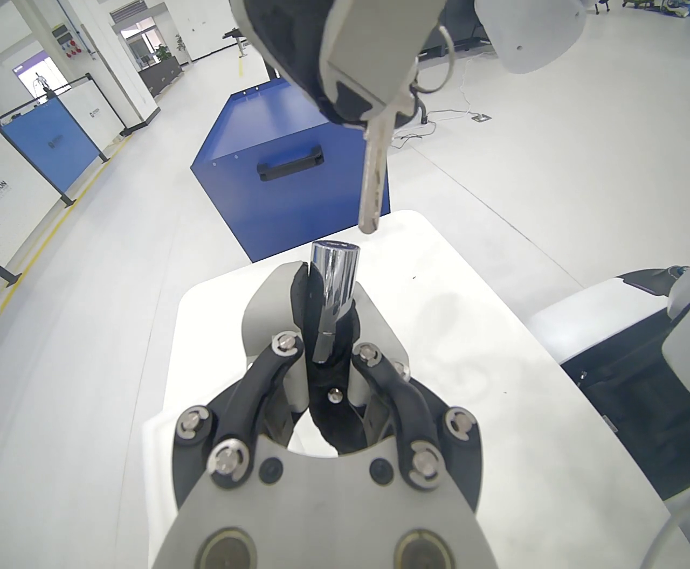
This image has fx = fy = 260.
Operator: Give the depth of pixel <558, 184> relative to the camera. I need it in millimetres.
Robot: ~1447 millimetres
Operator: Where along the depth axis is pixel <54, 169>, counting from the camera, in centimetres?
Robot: ~304.7 centimetres
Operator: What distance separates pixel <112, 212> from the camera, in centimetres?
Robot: ~261.0 centimetres
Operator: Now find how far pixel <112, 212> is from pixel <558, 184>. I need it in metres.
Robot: ~3.840 metres
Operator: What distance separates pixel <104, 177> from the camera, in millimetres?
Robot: ~3443 millimetres
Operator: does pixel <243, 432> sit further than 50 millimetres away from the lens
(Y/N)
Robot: Y
